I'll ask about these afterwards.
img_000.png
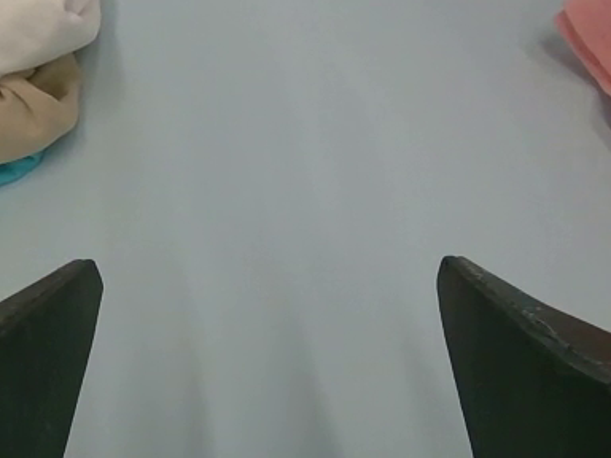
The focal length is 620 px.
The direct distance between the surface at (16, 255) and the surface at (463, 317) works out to two hundred seventy-five millimetres.
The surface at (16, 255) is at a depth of three hundred thirty-one millimetres.
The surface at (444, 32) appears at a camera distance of three hundred fifty-two millimetres.
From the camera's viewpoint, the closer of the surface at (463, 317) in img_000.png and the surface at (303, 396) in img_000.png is the surface at (463, 317) in img_000.png.
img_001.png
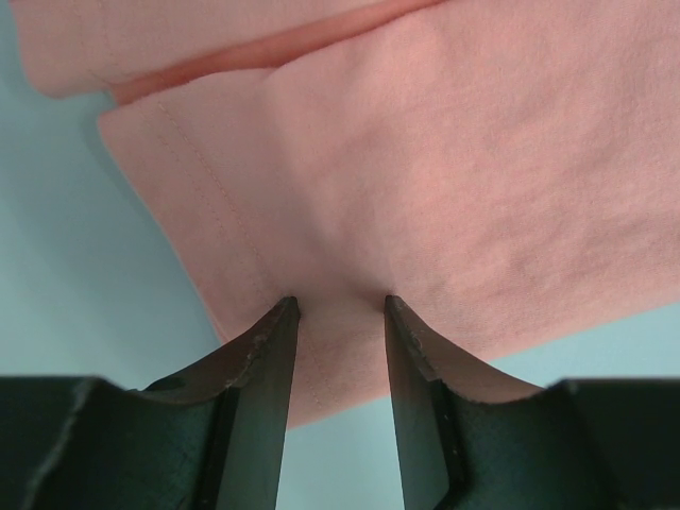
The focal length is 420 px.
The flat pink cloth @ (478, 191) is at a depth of one hundred thirty-nine millimetres.
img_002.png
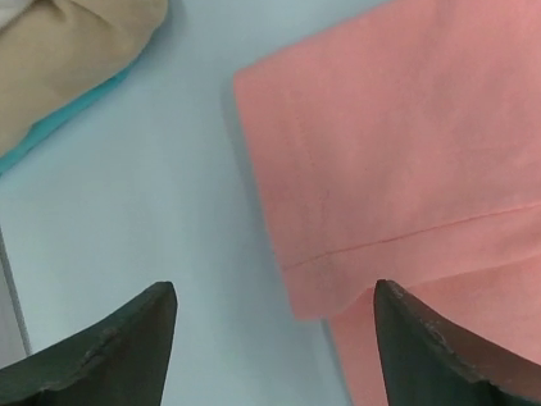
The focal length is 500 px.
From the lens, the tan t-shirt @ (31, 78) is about one hundred ninety-seven millimetres away.
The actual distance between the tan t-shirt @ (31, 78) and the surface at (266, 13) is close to ninety-six millimetres.
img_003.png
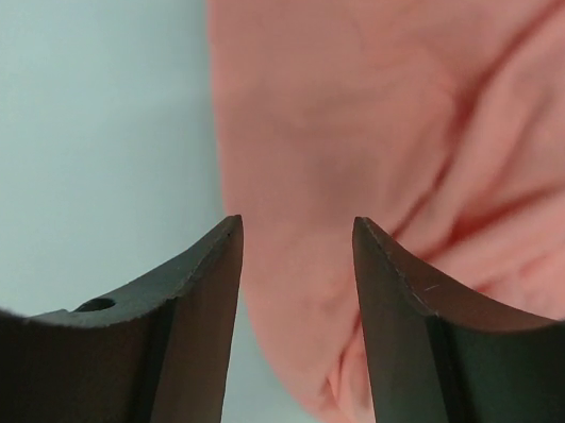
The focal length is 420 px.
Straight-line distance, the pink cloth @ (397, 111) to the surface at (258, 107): sixty-eight millimetres.
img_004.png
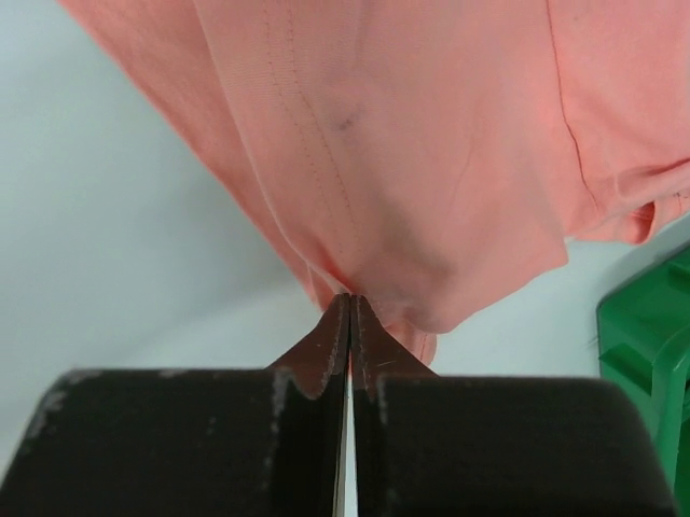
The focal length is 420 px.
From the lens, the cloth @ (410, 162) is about one hundred sixty-nine millimetres away.
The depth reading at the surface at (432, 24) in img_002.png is one hundred eighty millimetres.
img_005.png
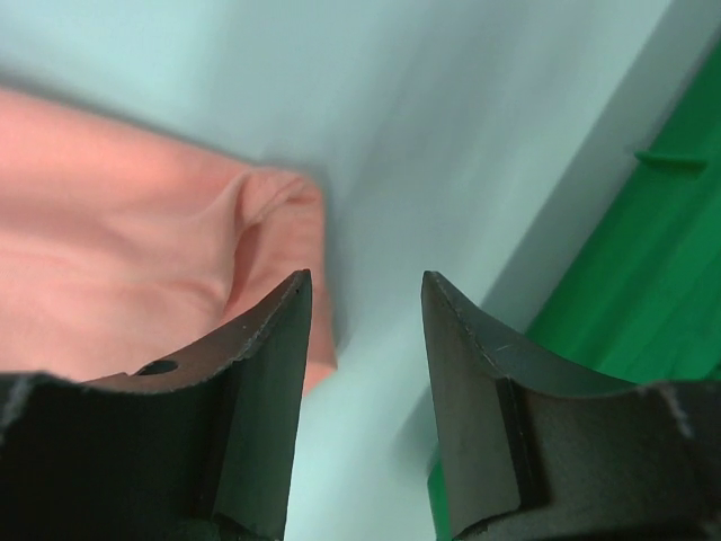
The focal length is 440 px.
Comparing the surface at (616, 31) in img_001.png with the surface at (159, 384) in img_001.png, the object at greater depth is the surface at (616, 31) in img_001.png.
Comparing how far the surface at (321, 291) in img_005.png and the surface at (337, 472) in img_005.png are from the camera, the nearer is the surface at (321, 291) in img_005.png.
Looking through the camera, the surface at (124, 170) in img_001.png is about one hundred thirty-four millimetres away.
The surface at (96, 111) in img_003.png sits one hundred seventy-three millimetres from the camera.
